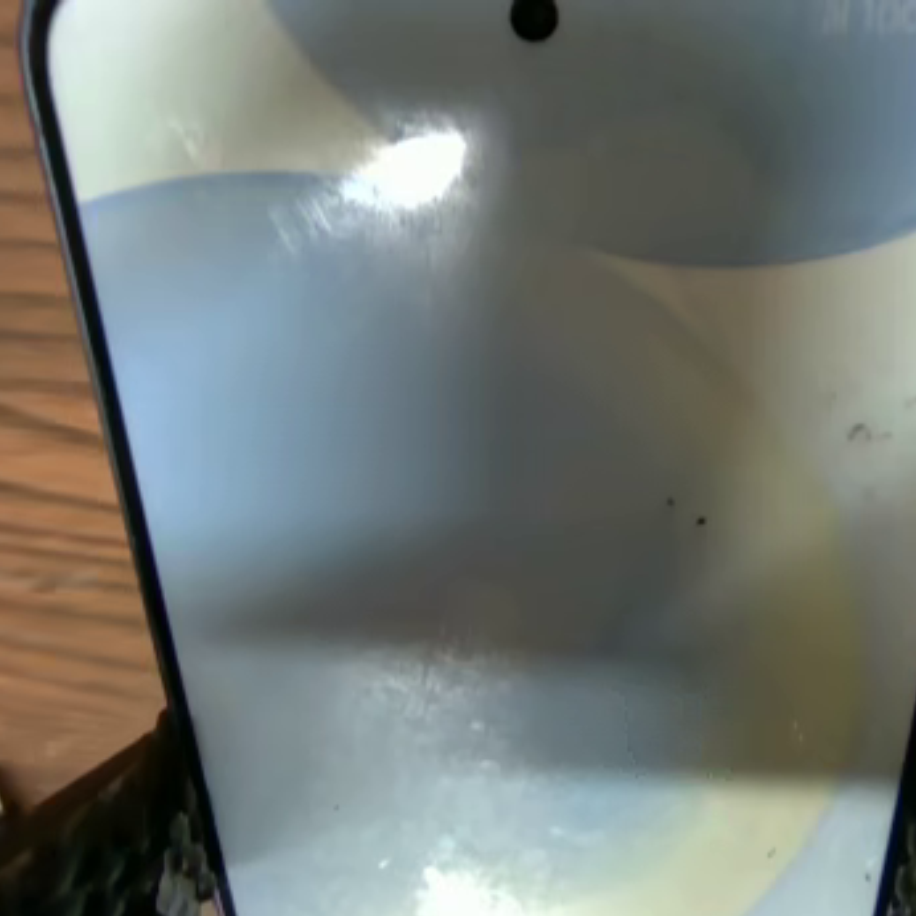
up or down in the picture so the gripper points at the phone @ [549, 268]
Reply in plain English.
Answer: Per the wrist feed, pointing the jaws at the phone @ [549, 268] needs a move up.
